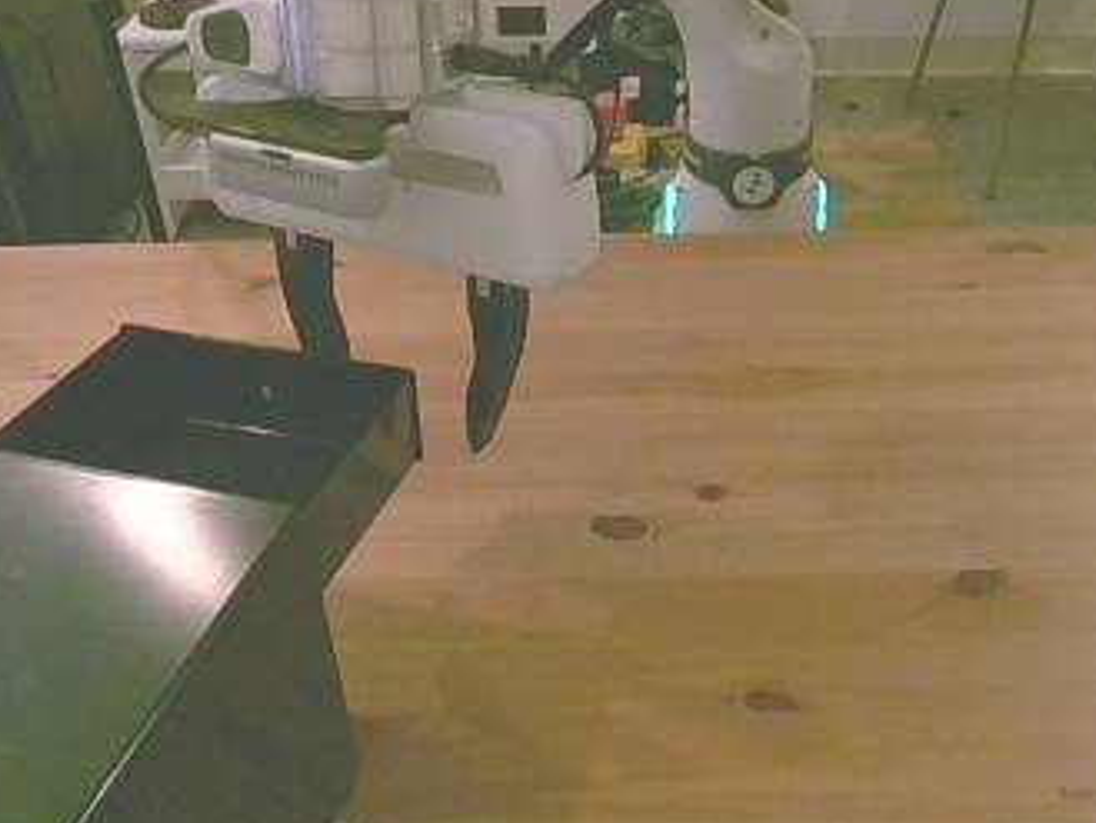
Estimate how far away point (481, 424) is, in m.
0.60
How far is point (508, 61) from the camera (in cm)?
52.3
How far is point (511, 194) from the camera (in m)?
0.53
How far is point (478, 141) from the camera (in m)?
0.53
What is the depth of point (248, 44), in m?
0.55
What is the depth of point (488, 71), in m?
0.53
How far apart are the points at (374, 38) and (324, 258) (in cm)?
14.0
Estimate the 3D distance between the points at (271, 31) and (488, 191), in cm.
10.9
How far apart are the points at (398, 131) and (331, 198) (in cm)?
5.8
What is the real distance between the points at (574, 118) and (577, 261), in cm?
5.9
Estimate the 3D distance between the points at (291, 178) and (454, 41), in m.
0.11
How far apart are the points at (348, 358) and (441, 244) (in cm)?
11.9
